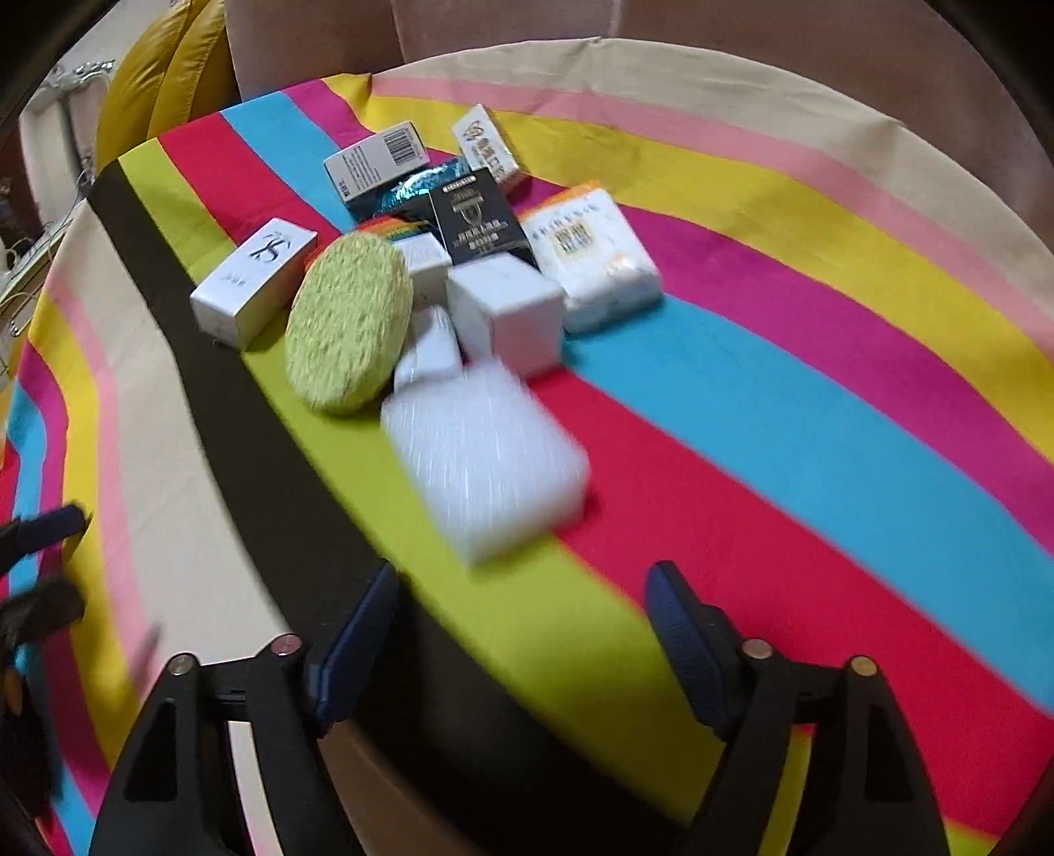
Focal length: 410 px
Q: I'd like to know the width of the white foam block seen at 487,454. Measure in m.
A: I'd estimate 0.048 m.
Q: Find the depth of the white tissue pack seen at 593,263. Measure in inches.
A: Approximately 6.8 in.
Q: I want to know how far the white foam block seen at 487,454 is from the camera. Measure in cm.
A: 12.1 cm.
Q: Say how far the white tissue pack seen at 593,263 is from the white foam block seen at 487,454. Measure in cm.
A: Looks like 10.8 cm.
